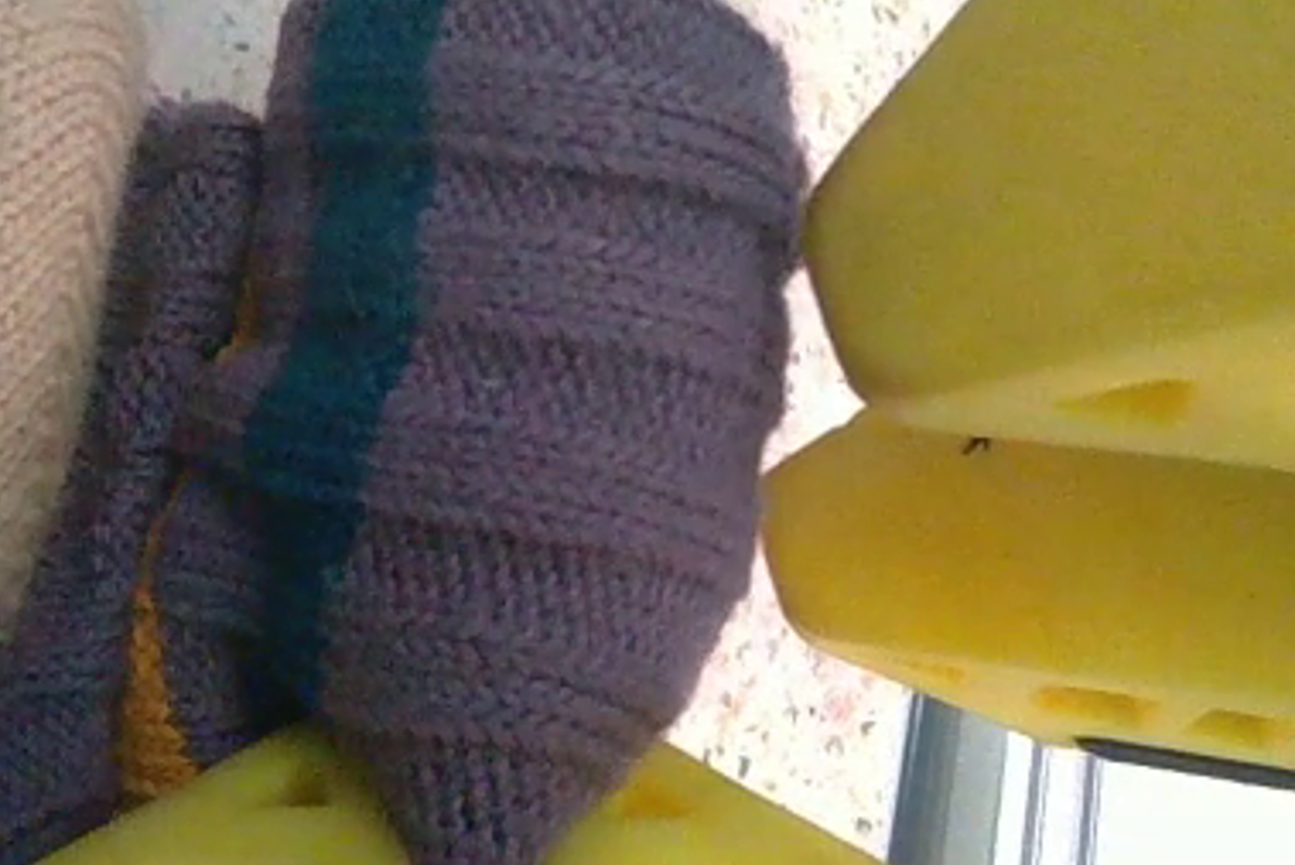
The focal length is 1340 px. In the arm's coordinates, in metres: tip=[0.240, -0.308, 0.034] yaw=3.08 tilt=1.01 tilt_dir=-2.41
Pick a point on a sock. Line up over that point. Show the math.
Sock: pixel (469, 442)
Going straight down, the gripper lands at: (236, 770)
Error right in the image ~ -0.016 m, after correcting for the viewing angle (in raw pixels, the point is right of the landing spot)
Error up in the image ~ 0.023 m
Image right, in the arm's axes = (cos(yaw), sin(yaw)) = (cos(3.08), sin(3.08)) = (-0.998, 0.062)
Image up, in the arm's axes = (-sin(yaw), cos(yaw)) = (-0.062, -0.998)
Move = error right * image right + error up * image up = -0.016 * (-0.998, 0.062) + 0.023 * (-0.062, -0.998) = (0.015, -0.024) m
Target = tip + move = (0.240, -0.308) + (0.015, -0.024) = (0.255, -0.332) m
Length of the move = sqrt(0.015**2 + (-0.024)**2) = 0.028 m
Already lined up (within 0.02 m)? 0.028 >= 0.02, so no
